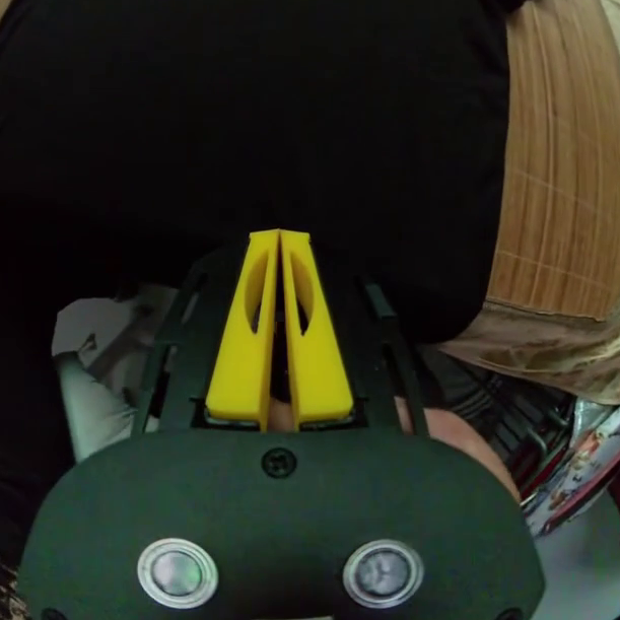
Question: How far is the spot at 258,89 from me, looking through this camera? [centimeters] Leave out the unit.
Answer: 15.9

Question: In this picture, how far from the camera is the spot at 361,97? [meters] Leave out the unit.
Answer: 0.166

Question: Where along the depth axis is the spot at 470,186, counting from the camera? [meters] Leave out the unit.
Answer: 0.189

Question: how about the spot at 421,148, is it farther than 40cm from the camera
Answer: no

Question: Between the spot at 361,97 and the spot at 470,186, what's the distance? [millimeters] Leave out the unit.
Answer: 110

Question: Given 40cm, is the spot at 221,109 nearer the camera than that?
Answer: yes

